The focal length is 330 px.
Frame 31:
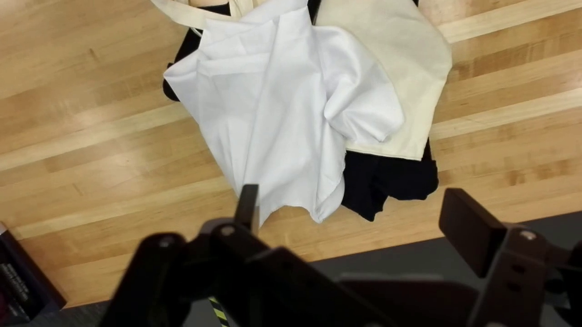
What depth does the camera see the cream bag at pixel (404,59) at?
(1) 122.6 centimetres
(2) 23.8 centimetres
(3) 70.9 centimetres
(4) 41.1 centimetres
4
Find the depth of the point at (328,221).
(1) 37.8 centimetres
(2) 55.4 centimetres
2
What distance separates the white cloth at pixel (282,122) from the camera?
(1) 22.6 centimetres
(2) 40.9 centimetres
2
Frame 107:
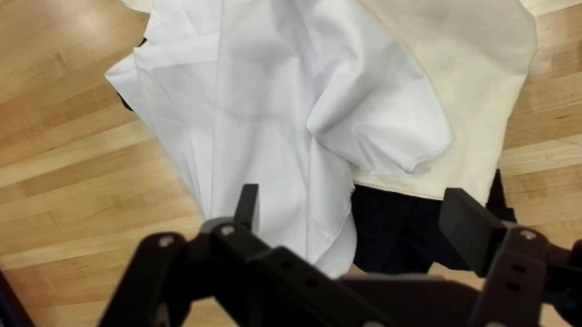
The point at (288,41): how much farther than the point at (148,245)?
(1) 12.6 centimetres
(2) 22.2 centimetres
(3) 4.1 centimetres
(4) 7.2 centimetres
1
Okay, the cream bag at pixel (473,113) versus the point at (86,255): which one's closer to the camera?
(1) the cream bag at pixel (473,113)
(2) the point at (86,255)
1
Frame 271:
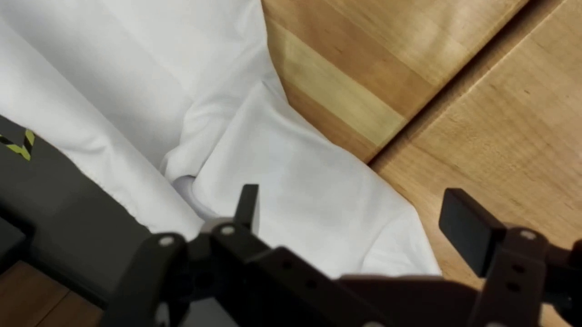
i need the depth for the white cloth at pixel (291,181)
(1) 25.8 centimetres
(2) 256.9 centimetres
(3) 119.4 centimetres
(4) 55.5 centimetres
1
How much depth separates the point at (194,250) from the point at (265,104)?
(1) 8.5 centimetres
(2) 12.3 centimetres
2
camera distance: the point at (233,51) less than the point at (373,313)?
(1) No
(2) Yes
1
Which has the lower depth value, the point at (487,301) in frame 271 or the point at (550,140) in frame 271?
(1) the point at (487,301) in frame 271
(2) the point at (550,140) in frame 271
1
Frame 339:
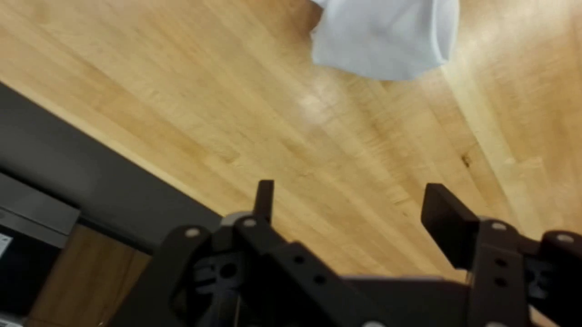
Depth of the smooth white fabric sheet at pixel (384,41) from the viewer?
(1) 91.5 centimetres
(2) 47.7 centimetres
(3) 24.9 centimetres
3
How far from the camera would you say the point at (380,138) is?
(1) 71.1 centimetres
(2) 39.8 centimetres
2
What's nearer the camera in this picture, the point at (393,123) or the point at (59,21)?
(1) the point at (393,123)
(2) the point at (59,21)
2
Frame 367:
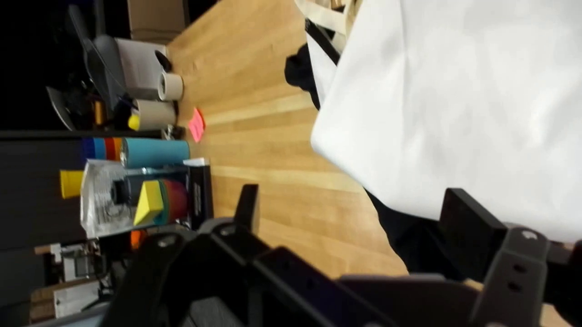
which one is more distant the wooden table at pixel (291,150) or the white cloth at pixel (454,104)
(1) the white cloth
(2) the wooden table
2
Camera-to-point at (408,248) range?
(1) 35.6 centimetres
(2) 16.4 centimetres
1
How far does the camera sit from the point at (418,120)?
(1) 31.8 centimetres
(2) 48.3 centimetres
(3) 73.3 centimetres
1
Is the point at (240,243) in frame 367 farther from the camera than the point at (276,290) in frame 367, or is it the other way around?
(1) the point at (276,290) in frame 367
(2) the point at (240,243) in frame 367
2
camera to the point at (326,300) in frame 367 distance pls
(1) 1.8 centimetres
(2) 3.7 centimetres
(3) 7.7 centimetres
3
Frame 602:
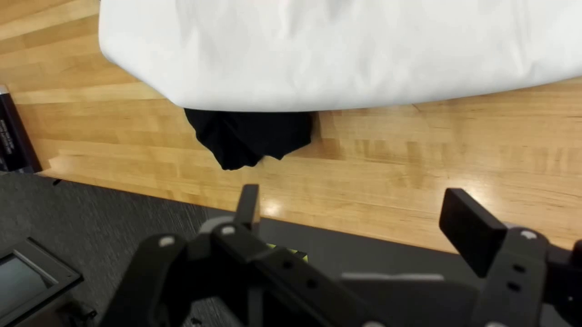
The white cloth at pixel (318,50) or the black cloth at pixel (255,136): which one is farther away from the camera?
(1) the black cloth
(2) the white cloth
1
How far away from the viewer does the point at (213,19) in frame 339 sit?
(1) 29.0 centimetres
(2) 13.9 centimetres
1
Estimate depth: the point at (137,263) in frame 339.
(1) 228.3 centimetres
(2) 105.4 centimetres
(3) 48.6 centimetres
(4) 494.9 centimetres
1
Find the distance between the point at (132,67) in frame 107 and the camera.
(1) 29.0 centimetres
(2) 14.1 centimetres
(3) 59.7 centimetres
1
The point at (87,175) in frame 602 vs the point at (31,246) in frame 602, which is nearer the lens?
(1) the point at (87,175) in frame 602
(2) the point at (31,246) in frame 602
1
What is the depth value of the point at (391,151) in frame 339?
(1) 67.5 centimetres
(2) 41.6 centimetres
2
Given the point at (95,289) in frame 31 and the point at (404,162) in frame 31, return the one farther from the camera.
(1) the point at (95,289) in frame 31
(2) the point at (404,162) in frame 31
1
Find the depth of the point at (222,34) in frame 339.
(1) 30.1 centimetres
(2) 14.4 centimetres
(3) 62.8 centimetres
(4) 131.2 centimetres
1
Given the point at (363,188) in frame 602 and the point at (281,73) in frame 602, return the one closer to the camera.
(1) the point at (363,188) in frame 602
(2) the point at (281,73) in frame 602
2
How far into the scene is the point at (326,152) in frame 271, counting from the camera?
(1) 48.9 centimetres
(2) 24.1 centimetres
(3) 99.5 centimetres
2
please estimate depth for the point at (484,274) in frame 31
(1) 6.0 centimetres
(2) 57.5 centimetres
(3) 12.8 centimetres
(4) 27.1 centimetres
3
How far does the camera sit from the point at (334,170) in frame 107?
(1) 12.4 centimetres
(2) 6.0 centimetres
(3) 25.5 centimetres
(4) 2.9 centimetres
3
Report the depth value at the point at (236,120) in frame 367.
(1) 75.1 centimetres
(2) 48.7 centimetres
1
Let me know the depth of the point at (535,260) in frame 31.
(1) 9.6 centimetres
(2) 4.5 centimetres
1
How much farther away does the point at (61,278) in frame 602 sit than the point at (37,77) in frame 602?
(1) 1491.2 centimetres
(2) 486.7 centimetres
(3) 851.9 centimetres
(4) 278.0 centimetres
4
